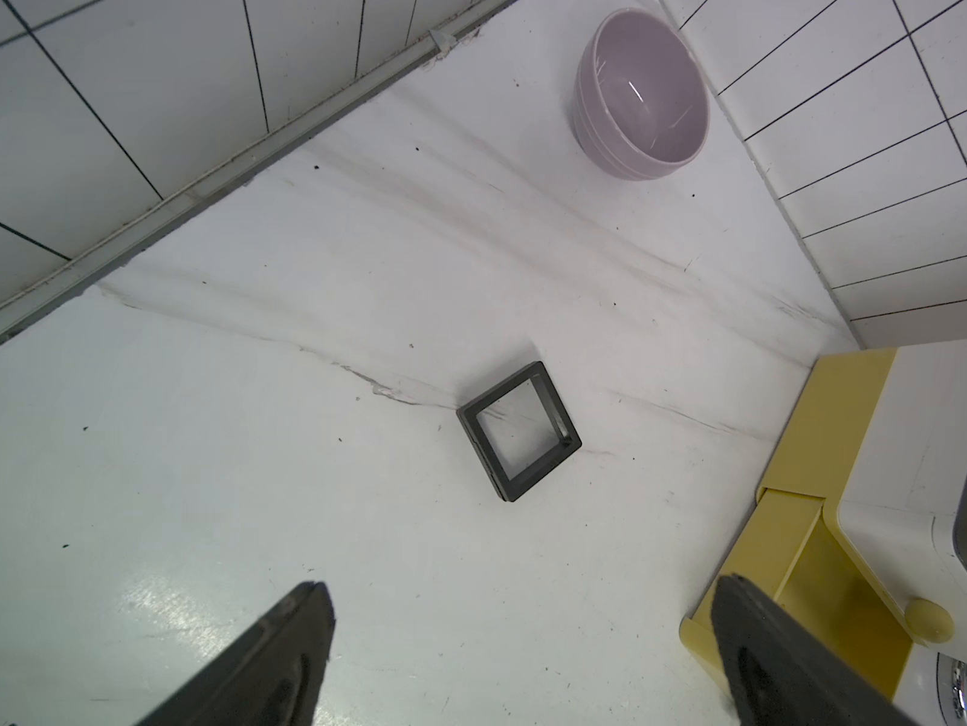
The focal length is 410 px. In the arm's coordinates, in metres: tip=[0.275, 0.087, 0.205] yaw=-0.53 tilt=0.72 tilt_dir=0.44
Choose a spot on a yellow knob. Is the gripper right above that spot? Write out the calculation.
Yellow knob: at (928, 618)
Spot straight below the gripper: (380, 478)
Error right in the image ≈ 0.404 m
Error up in the image ≈ -0.113 m
Image right, in the arm's axes = (cos(yaw), sin(yaw)) = (cos(-0.53), sin(-0.53)) = (0.863, -0.506)
Image up, in the arm's axes = (-sin(yaw), cos(yaw)) = (0.506, 0.863)
Move = error right · image right + error up · image up = 0.404 · (0.863, -0.506) + (-0.113) · (0.506, 0.863) = (0.291, -0.302) m
Target = tip + move = (0.275, 0.087) + (0.291, -0.302) = (0.566, -0.215) m
Length of the move = √(0.291² + (-0.302)²) = 0.419 m
Lined up (within 0.02 m)? 0.419 ≥ 0.02, so no
